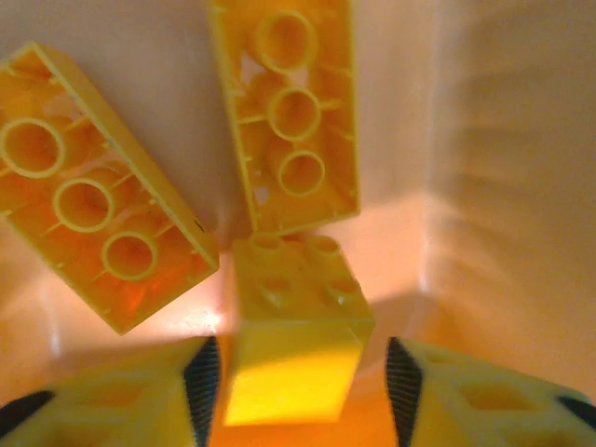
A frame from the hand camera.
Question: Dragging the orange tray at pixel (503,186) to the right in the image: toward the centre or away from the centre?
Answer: away from the centre

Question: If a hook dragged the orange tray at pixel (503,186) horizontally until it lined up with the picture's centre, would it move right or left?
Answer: left

